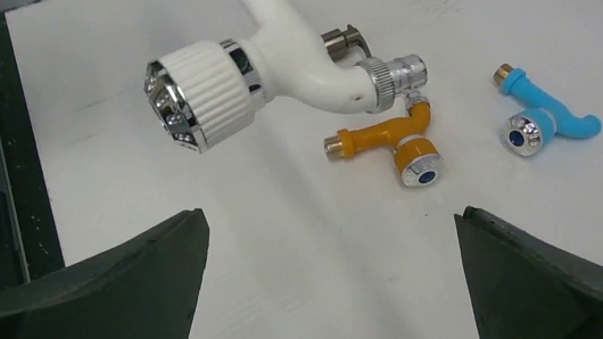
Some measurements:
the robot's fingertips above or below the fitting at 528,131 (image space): Below.
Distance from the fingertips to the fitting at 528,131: 29.5 centimetres.
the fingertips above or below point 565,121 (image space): Below.
